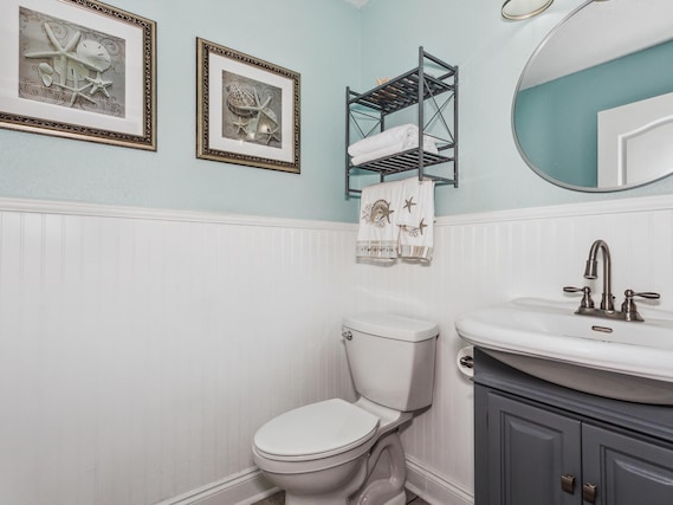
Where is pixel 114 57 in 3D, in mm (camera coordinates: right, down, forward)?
(-780, -687, 1375)

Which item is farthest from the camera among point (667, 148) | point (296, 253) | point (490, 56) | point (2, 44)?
point (296, 253)

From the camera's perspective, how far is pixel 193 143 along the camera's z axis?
1.55 meters

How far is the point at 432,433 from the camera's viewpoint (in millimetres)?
1646

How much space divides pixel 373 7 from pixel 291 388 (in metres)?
1.95

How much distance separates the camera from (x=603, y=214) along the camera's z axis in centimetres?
113

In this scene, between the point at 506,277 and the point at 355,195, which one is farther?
the point at 355,195

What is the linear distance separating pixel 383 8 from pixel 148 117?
49.9 inches

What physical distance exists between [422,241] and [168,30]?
1288 millimetres

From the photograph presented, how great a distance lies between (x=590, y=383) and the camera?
80 centimetres

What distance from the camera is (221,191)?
161cm

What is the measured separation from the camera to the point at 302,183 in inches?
72.6

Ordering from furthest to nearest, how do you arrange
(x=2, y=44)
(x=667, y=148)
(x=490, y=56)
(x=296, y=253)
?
(x=296, y=253) > (x=490, y=56) > (x=2, y=44) > (x=667, y=148)

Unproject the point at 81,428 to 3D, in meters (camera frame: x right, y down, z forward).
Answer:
(-0.85, 0.59, 1.31)

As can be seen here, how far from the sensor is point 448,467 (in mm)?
1578

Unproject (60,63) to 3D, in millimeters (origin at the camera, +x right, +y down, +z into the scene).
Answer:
(-904, -622, 1292)

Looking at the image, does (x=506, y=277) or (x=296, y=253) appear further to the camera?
(x=296, y=253)

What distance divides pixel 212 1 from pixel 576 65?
1.40 metres

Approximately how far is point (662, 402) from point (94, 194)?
5.50 ft

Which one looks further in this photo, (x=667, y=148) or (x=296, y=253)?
(x=296, y=253)

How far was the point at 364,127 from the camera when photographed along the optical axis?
2017 mm

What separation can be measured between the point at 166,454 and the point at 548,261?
5.11ft

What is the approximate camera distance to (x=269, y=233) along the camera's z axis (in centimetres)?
172
